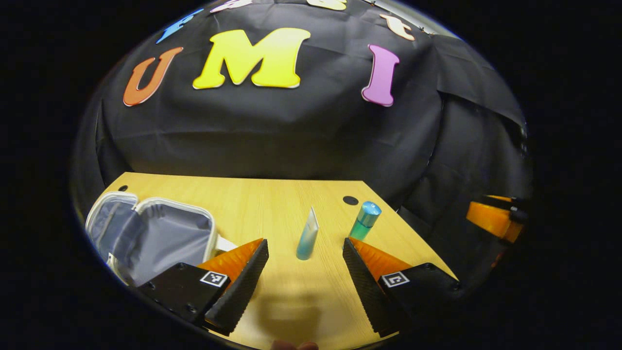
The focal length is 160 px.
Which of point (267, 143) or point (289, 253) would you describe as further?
point (267, 143)

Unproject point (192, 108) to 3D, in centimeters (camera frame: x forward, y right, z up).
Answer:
(29.9, -33.5, 21.9)

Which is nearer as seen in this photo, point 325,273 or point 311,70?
point 325,273

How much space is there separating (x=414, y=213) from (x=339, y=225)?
21.14 inches

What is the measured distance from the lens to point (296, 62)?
316mm

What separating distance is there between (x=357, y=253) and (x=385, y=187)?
0.58m

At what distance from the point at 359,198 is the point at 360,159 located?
157mm

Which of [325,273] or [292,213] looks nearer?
[325,273]

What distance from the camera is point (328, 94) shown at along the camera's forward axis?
0.38 metres

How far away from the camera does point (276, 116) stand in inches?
15.03

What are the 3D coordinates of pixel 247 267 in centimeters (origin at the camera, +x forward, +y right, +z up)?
(8.1, -4.2, -6.9)

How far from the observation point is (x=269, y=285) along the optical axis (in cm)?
17.3

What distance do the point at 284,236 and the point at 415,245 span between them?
32.8cm

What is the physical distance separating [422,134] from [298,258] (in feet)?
2.27

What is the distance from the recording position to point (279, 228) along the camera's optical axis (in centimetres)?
29.7

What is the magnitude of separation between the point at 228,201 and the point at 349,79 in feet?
1.71

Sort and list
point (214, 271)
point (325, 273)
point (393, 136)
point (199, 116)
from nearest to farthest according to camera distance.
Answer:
point (214, 271), point (325, 273), point (199, 116), point (393, 136)

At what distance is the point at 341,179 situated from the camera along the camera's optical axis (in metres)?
0.55

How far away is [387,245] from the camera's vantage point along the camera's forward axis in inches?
11.27

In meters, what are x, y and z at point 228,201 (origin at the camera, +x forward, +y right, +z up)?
(0.343, -0.206, -0.069)

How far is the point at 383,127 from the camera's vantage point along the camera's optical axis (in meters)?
0.48

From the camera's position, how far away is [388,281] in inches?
2.22

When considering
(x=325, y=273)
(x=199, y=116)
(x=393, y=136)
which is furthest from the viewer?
(x=393, y=136)
